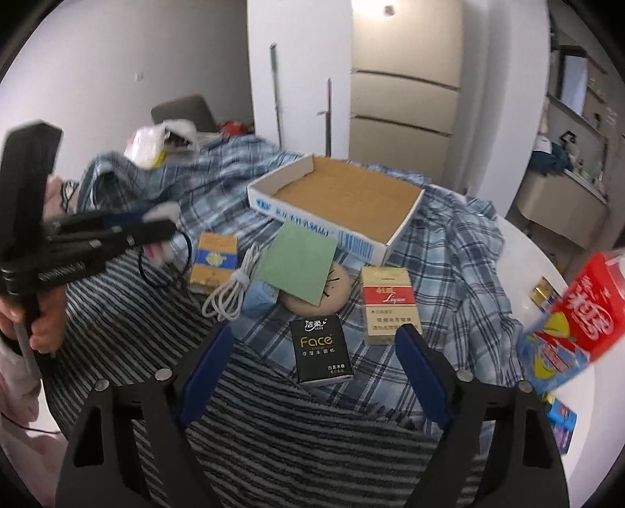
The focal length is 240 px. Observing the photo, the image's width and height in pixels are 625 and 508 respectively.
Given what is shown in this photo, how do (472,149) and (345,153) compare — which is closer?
(472,149)

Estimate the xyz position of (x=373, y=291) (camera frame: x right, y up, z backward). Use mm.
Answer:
(65, -32, -245)

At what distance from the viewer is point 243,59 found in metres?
2.427

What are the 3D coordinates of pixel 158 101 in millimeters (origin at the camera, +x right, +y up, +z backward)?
(-1799, 1869, -1906)

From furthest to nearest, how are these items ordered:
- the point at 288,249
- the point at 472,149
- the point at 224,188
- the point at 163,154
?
the point at 472,149 > the point at 163,154 > the point at 224,188 > the point at 288,249

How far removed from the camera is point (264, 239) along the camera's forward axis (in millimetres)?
341

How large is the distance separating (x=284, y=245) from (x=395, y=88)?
107.7 cm

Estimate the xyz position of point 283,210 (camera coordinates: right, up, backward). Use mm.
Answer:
(-41, 72, -341)

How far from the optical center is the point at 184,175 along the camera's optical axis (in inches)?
17.49

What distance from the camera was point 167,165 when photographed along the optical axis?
0.431 m

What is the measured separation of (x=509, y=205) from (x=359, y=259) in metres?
1.348

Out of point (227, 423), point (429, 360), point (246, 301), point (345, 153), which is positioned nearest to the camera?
point (429, 360)

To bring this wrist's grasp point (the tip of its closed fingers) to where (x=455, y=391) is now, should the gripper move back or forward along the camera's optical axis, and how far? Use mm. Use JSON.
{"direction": "back", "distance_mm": 67}

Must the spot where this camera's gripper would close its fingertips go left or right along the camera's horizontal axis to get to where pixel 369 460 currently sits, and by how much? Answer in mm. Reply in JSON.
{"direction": "right", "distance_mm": 37}

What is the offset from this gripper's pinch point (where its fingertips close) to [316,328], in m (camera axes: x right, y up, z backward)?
(0.003, -0.026, -0.088)

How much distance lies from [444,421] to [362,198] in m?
0.396

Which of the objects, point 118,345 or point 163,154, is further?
point 163,154

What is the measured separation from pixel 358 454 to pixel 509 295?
0.308 metres

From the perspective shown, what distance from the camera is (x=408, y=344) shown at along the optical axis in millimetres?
95

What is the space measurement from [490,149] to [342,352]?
4.506 ft

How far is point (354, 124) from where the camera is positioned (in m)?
1.069

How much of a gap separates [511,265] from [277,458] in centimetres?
42.5

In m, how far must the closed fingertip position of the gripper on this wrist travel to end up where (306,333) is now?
0.090

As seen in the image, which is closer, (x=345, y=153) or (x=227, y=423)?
(x=227, y=423)

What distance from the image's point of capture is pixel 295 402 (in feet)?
0.523

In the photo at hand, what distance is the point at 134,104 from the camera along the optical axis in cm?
168.7

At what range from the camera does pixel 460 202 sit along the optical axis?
13.74 inches
